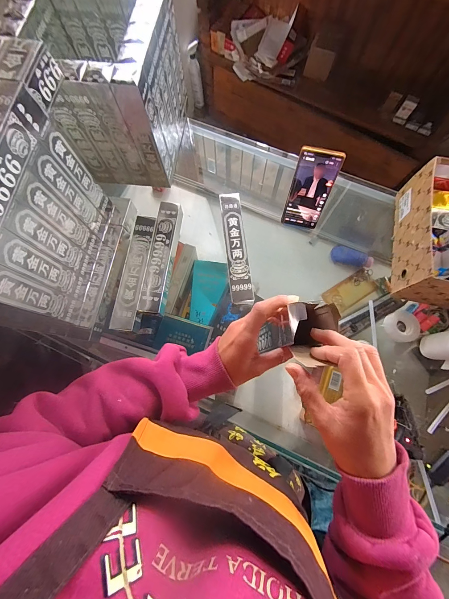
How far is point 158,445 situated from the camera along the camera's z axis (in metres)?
0.251

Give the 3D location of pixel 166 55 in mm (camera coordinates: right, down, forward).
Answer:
(-102, -433, 453)

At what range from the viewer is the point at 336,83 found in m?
1.246

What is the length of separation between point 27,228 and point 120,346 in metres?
0.335

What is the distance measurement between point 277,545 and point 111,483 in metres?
0.125

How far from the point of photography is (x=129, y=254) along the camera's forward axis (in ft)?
1.634

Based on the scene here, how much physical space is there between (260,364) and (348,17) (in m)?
1.531

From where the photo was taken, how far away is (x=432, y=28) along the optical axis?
0.967m

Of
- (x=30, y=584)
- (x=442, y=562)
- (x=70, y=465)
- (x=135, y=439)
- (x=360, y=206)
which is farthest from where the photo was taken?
(x=442, y=562)

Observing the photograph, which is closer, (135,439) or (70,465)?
(70,465)

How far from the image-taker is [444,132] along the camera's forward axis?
1041 mm

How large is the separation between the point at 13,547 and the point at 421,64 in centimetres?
173.8

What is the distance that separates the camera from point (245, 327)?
29.4 centimetres

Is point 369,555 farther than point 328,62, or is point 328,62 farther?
point 328,62

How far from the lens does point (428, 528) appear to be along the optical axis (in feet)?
0.797

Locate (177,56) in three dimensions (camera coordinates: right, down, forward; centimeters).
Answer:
(-9.2, -47.5, 49.8)

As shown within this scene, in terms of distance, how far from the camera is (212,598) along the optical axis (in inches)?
6.20

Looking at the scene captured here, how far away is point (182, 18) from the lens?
107.6cm

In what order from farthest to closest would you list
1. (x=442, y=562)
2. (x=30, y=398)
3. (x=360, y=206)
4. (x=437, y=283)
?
(x=442, y=562)
(x=360, y=206)
(x=437, y=283)
(x=30, y=398)

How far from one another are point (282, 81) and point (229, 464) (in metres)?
1.449

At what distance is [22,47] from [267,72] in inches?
46.33

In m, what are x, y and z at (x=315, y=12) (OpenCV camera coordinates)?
(0.389, -1.219, 1.070)

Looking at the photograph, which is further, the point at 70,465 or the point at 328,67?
the point at 328,67
